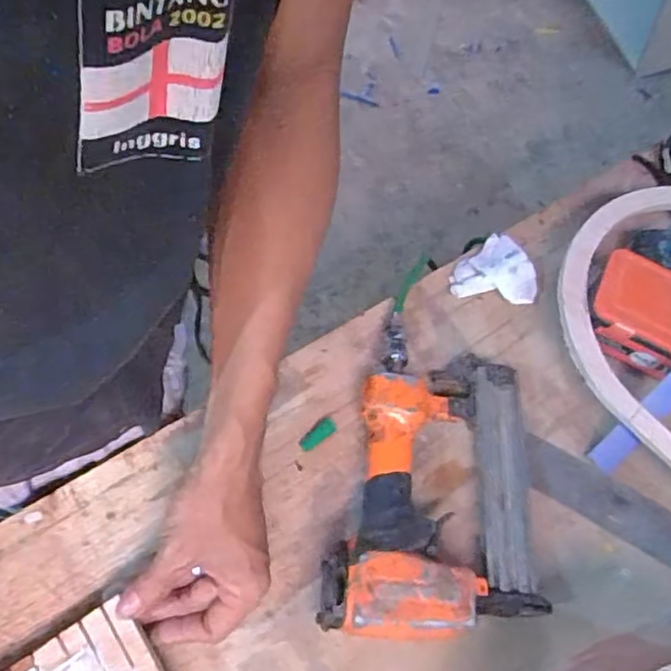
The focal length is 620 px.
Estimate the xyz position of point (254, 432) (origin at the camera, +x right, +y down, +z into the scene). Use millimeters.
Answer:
(-54, 65, 421)

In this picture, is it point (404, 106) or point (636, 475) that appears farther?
point (404, 106)

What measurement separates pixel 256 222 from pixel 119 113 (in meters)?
0.148

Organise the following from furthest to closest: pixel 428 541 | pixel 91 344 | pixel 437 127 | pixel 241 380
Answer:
pixel 437 127, pixel 428 541, pixel 241 380, pixel 91 344

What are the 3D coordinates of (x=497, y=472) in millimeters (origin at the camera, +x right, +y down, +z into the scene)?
(134, 113, 515)

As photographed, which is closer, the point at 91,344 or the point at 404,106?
the point at 91,344

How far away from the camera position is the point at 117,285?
33.9 cm

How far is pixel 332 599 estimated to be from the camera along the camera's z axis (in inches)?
17.18

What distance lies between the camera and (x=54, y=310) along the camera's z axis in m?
0.334

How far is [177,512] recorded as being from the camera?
1.392ft

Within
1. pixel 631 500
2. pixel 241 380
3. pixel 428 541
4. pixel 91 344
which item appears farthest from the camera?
pixel 631 500

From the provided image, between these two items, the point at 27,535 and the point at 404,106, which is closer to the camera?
the point at 27,535

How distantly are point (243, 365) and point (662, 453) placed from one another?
358 millimetres

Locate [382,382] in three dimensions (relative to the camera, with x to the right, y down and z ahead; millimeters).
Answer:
(39, 38, 517)

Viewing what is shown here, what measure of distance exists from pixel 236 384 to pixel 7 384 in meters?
0.134

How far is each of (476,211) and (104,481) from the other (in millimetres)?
1183

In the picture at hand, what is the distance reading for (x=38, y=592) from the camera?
46.6cm

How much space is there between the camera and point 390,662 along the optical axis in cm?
45.9

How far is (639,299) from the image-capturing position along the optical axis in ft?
1.713

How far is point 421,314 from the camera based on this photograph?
594 millimetres

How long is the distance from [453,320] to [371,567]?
24.5 cm

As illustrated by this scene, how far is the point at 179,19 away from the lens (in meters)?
0.246

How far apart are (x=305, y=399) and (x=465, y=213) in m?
1.040
